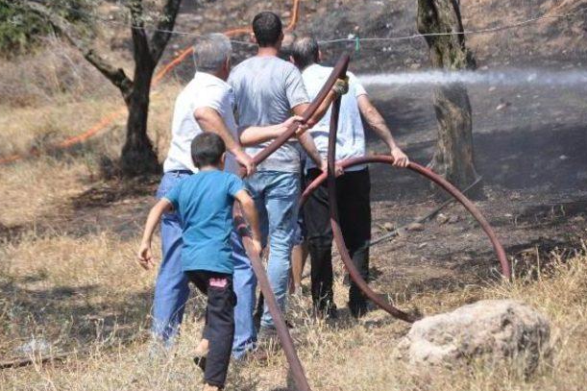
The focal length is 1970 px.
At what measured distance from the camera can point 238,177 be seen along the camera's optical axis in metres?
9.63

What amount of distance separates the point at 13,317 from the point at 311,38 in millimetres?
2518

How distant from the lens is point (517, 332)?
8.68m

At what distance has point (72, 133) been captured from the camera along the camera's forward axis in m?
27.2

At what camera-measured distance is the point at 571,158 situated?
1815cm

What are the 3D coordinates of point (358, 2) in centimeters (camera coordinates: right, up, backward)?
(117, 344, -3512)

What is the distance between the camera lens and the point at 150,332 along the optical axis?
33.3ft

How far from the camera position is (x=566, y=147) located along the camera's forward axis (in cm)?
1869

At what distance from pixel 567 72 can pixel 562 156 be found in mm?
4825

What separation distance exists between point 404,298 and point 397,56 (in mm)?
17951

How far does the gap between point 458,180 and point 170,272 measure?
7.07 m

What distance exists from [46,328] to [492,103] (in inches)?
465

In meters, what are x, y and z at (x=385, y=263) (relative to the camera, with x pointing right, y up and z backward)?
(0.67, -0.50, -14.32)

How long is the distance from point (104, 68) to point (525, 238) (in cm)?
988

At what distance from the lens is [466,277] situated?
13062mm

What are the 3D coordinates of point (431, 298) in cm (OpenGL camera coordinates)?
(87, -64, -1232)

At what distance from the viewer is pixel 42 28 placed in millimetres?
31573

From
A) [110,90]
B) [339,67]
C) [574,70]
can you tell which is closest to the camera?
[339,67]

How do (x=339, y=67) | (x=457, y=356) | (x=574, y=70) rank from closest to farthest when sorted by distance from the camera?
1. (x=457, y=356)
2. (x=339, y=67)
3. (x=574, y=70)

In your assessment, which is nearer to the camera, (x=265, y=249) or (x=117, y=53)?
(x=265, y=249)

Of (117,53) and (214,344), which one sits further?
(117,53)

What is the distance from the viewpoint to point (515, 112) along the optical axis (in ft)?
72.0
